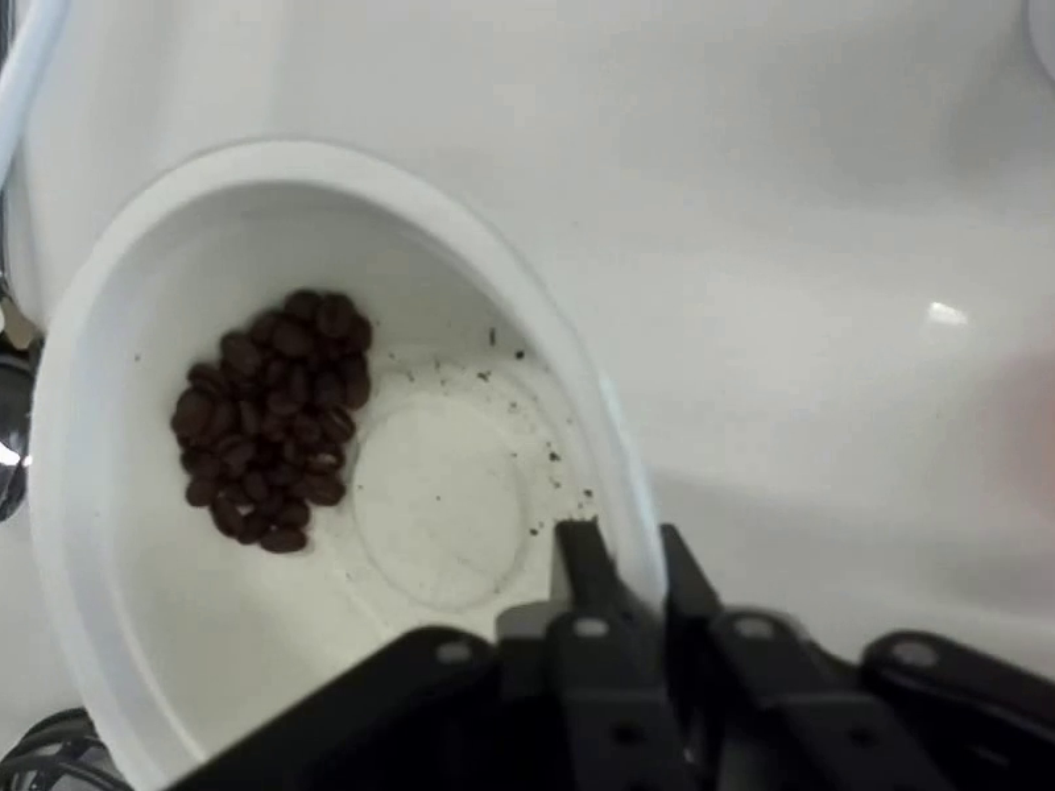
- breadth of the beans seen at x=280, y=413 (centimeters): 4.0
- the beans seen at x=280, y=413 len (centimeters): 6.0
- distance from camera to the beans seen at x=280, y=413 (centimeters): 20.8
